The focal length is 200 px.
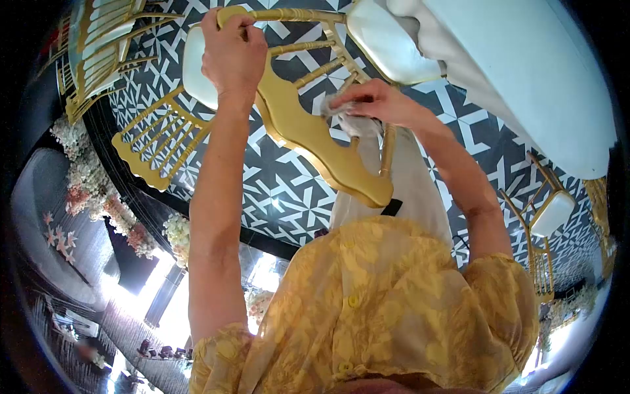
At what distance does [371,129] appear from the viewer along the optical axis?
1.060 ft

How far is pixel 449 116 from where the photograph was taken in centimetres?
91.1

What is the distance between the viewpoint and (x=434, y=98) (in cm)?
88.6

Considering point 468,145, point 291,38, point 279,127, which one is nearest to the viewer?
point 279,127

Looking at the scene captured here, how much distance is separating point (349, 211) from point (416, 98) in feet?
2.773

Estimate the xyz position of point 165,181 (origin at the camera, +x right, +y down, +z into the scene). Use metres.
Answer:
(-0.594, -0.047, 0.628)

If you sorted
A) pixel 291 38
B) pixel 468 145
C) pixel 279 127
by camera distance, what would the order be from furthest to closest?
pixel 468 145 > pixel 291 38 > pixel 279 127

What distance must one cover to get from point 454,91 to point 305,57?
0.854 meters

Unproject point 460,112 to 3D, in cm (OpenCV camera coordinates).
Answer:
(83.0, -46.5, 86.5)

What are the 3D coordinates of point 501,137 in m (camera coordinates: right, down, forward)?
(1.171, -0.349, 0.819)

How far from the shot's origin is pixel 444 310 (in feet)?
0.439

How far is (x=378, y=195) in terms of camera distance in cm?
33.4

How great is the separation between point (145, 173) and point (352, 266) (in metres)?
0.893

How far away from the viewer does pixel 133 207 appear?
162.65 inches

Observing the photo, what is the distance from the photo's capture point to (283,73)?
105.0 cm

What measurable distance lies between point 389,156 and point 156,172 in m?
0.846

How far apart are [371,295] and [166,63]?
6.501ft

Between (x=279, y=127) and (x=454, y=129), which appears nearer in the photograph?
(x=279, y=127)

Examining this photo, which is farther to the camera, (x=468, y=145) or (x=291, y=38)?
(x=468, y=145)

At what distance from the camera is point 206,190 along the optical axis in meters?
0.215

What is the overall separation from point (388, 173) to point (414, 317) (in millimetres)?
283

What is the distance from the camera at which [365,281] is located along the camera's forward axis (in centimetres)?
19.6
